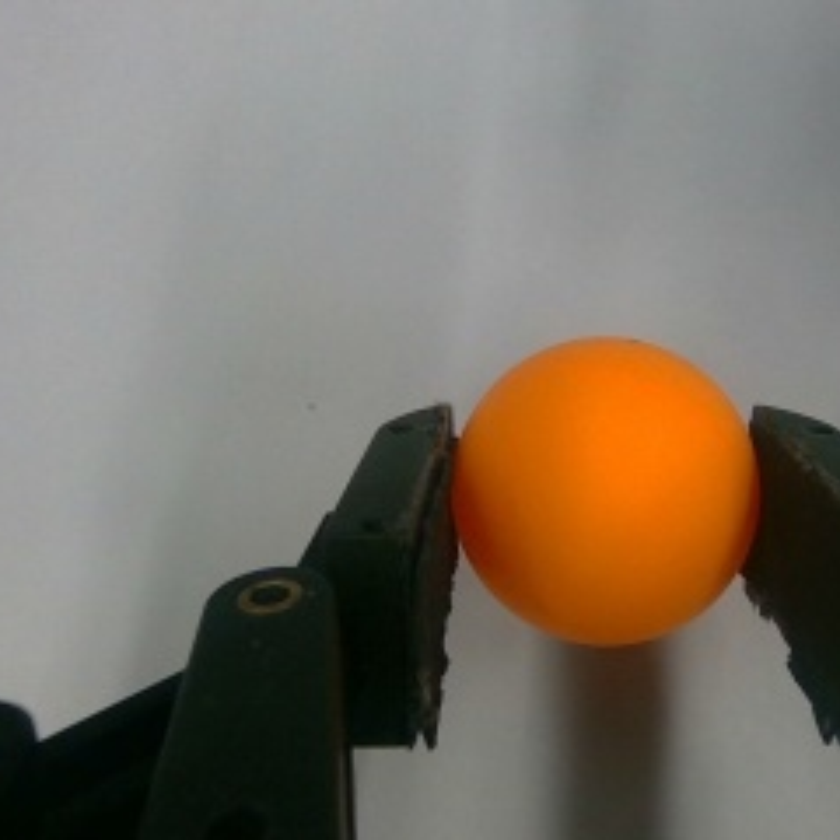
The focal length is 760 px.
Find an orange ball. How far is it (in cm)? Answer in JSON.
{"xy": [603, 463], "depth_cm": 7.5}
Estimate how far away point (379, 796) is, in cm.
13.5
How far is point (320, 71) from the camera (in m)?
0.186
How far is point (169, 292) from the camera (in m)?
0.171
